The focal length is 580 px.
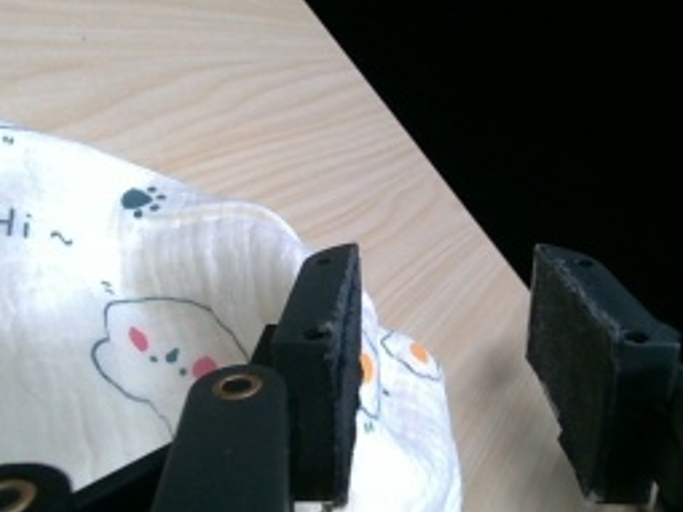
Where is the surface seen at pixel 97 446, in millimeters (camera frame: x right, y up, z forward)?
(-67, -53, 168)

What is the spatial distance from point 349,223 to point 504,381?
12.3 cm

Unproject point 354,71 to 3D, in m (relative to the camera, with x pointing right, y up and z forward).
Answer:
(0.010, 0.132, 0.417)

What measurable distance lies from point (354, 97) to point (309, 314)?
33.4 cm

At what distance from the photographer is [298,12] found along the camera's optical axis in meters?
0.411

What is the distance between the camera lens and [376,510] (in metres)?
0.141

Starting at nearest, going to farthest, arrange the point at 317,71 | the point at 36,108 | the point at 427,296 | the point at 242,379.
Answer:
the point at 242,379
the point at 36,108
the point at 427,296
the point at 317,71

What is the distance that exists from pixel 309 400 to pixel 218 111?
242 mm

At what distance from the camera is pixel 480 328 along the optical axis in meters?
0.334

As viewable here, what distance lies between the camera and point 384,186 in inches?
13.94

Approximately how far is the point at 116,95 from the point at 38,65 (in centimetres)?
2.9

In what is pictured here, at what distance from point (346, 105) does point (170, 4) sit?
4.69 inches

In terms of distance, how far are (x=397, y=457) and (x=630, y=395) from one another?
0.306 ft

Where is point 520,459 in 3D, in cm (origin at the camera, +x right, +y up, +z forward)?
(9.1, -10.3, 28.7)

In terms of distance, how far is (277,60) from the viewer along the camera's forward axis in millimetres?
358

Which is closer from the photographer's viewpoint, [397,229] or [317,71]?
[397,229]

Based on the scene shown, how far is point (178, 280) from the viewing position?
19.8cm

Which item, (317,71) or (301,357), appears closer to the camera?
(301,357)

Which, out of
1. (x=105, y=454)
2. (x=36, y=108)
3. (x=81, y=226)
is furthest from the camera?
(x=36, y=108)

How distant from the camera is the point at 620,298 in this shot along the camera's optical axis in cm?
8.1

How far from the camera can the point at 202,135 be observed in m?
0.275

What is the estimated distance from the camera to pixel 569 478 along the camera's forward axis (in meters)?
0.305

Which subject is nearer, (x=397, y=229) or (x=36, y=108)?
(x=36, y=108)
